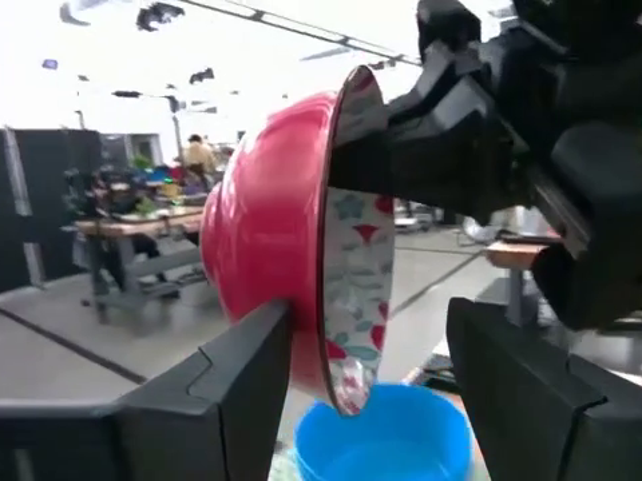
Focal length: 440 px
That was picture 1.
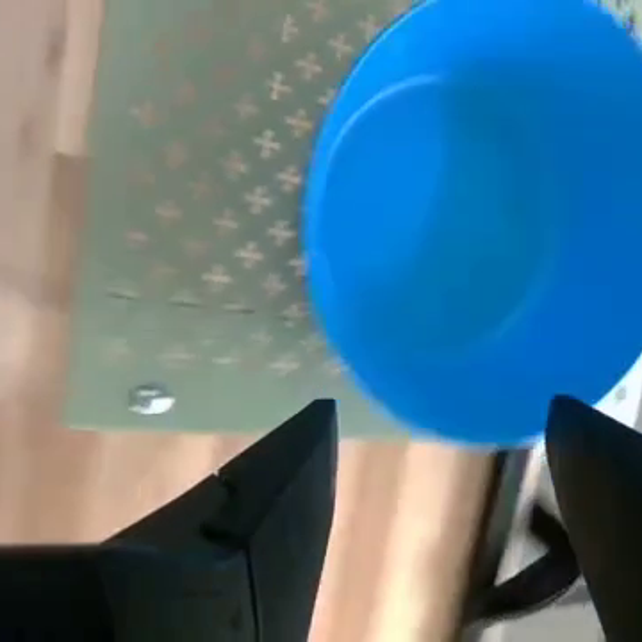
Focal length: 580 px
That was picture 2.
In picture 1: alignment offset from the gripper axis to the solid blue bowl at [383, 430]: right: 2 centimeters and down: 20 centimeters
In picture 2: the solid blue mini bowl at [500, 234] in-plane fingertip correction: right: 3 centimeters and up: 1 centimeter
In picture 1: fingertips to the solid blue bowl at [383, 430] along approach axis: 17 centimeters
